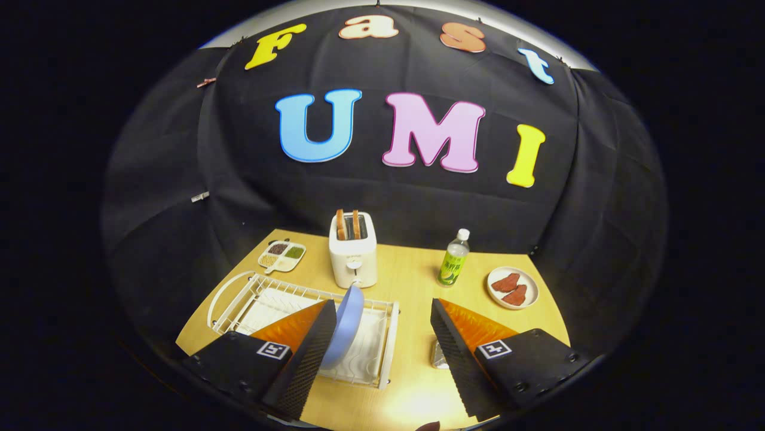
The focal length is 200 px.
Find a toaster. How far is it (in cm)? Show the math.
Position in the image: (353, 254)
Edge pixels: (329, 249), (376, 248)
Size in pixels = sqrt((376 - 329)**2 + (249 - 248)**2) = 47 px
True size ~ 11.7 cm
Distance from the camera = focal length * true size / size in pixels = 200 * 11.7 / 47 = 49.8 cm
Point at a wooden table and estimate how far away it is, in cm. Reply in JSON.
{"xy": [412, 282], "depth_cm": 57.4}
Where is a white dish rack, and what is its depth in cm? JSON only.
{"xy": [269, 299], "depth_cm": 43.9}
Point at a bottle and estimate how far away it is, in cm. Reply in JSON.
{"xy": [453, 259], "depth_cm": 49.8}
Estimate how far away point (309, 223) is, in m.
0.81
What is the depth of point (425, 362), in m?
0.33
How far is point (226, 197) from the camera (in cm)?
70.3
